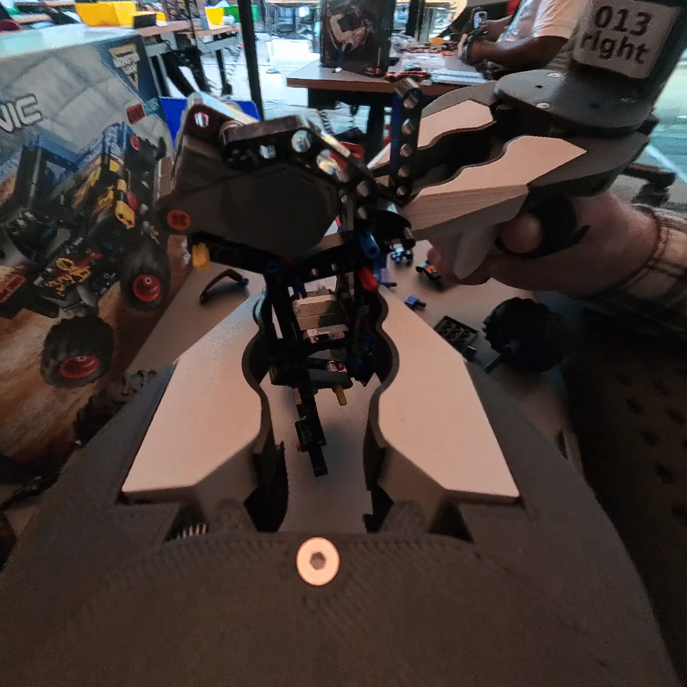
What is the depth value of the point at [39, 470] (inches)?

7.5 in

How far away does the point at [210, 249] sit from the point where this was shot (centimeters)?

9.6 cm

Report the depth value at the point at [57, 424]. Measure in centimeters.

19.8 cm

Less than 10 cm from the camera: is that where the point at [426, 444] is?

Yes

